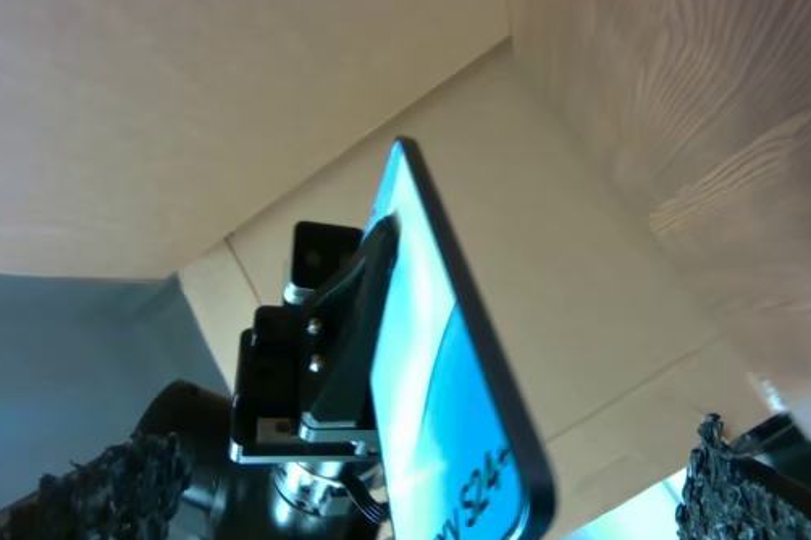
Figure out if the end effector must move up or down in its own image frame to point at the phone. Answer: down
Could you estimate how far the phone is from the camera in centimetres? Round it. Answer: 11 centimeters
